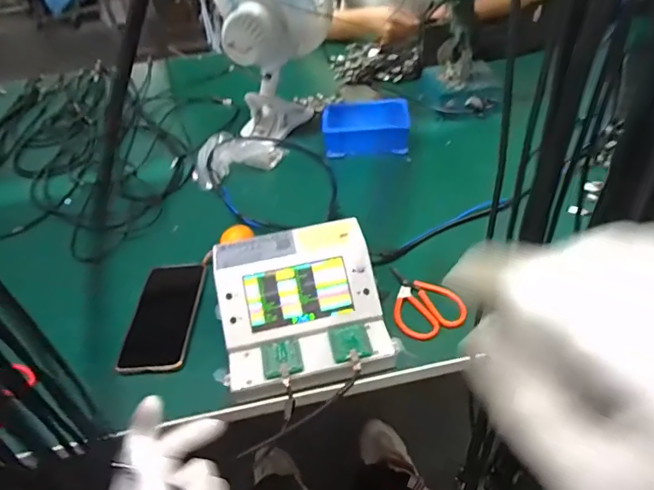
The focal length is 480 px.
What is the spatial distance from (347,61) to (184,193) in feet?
1.672

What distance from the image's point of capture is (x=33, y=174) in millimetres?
864

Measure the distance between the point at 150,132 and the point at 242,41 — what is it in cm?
27.2

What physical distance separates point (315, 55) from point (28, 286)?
2.583 ft

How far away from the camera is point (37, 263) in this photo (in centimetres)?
67.5

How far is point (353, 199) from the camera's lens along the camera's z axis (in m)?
0.871

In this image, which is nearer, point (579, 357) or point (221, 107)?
point (579, 357)

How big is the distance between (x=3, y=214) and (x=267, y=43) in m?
0.499

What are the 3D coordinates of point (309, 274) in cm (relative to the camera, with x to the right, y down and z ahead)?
(-1.9, 3.2, 52.9)

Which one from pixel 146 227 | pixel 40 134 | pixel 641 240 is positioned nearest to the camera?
pixel 641 240

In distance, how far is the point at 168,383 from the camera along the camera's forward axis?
52.2 cm

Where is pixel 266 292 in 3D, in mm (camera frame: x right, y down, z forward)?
(-66, 52, 523)

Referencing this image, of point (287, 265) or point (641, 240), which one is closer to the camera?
point (641, 240)

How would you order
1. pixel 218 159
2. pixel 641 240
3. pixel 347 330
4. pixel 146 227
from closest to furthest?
pixel 641 240 < pixel 347 330 < pixel 146 227 < pixel 218 159

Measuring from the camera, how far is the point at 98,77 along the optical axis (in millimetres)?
1136

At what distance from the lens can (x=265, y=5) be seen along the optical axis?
2.474 ft

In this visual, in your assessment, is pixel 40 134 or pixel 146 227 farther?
pixel 40 134

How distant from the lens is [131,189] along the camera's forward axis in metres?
0.781

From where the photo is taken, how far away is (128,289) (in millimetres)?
676

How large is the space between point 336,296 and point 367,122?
40.5 centimetres

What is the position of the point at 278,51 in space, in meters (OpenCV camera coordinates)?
(-0.079, -0.315, 0.787)

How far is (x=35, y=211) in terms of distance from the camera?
0.776m

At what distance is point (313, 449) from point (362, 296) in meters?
0.823
